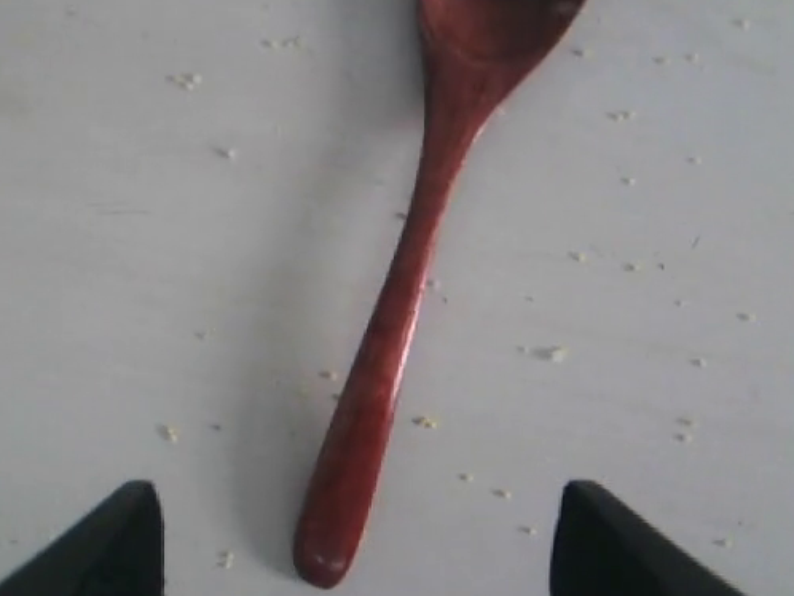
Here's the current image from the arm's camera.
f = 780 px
jaw tips to the spoon at 487,31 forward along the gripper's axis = 0.10 metres
the spoon at 487,31 lateral offset from jaws = right by 0.03 metres
